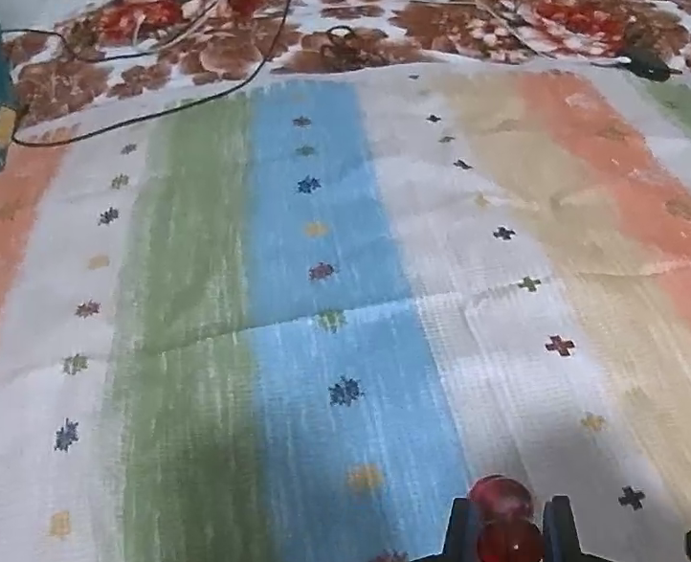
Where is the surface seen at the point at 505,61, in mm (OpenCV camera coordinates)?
(196, -298, 730)

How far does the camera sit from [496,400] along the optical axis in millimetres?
339

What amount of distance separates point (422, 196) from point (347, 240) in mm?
83

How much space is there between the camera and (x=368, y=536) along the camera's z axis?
28.4 centimetres

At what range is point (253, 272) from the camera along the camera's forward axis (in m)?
0.442

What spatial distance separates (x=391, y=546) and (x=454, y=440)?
0.073m

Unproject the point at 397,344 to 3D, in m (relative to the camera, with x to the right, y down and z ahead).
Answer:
(0.034, 0.041, 0.378)

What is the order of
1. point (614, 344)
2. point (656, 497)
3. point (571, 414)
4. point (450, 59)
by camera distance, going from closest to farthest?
point (656, 497) → point (571, 414) → point (614, 344) → point (450, 59)

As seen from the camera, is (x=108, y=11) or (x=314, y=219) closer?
(x=314, y=219)

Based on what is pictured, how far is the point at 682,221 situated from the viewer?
0.464 meters

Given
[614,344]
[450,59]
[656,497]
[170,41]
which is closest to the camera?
[656,497]

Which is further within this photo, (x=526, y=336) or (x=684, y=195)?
(x=684, y=195)

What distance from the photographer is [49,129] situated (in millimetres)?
670

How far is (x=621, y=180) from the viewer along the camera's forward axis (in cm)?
51.5

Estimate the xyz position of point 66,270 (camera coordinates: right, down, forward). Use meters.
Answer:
(-0.239, -0.017, 0.461)

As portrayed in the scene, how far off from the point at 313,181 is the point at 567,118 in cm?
29.8

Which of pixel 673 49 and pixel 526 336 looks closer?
pixel 526 336

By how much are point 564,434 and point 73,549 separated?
29.5 cm

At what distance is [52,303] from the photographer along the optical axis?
43.3 centimetres

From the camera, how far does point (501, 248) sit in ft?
1.444

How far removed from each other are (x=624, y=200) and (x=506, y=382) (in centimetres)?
24.9

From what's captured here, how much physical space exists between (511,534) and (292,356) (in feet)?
0.915

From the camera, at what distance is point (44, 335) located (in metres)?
0.406
